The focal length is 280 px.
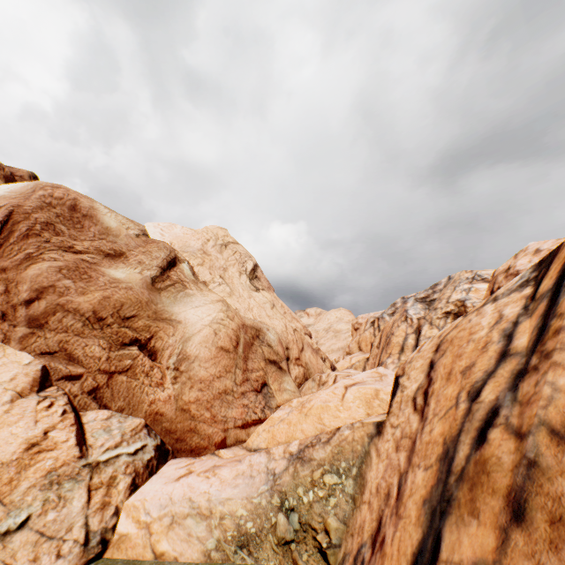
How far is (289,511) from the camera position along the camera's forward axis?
7.69 m

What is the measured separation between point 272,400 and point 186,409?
4344 mm

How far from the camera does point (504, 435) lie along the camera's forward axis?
123 inches

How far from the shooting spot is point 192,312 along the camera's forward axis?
1397 cm

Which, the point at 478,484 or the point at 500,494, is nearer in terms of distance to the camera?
the point at 500,494

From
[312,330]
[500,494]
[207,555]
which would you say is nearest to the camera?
[500,494]

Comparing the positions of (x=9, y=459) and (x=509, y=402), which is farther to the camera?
(x=9, y=459)

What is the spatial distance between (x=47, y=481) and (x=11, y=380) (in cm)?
379

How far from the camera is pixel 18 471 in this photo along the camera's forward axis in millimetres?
7691

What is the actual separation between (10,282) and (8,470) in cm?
702

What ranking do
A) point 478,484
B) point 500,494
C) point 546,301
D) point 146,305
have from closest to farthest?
point 500,494 < point 478,484 < point 546,301 < point 146,305

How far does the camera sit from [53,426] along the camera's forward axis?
29.7 ft

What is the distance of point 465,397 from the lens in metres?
4.31

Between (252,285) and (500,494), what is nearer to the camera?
(500,494)

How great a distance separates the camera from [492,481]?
285 cm

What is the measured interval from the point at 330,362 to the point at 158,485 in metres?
17.9

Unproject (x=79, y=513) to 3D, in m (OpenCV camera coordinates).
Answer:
(-5.65, 6.44, 7.88)

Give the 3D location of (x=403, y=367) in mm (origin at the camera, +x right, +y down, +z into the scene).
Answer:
(3579, 2530, 8391)

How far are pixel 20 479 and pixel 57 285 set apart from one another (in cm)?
698

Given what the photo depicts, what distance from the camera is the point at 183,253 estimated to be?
23.5 m

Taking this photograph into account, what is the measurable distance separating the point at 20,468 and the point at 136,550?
3.91m

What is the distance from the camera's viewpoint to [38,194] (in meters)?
13.3

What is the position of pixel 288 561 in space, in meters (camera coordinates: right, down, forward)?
(0.15, 7.09, 7.20)
